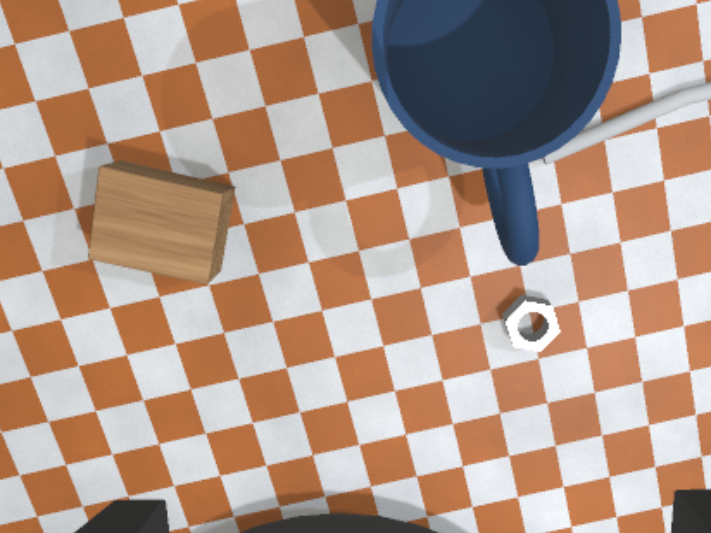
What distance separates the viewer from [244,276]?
30.0 centimetres

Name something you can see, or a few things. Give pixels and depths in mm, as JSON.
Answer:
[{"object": "nut", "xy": [537, 337], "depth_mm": 292}, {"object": "mug", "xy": [497, 49], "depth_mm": 272}, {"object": "block", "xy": [159, 221], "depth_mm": 274}]

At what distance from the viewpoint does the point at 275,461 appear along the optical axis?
318 mm

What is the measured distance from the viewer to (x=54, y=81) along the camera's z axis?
288 mm

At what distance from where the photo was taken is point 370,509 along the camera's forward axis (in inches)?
12.62

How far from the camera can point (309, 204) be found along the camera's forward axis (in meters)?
0.29

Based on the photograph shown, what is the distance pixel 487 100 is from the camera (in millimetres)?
276
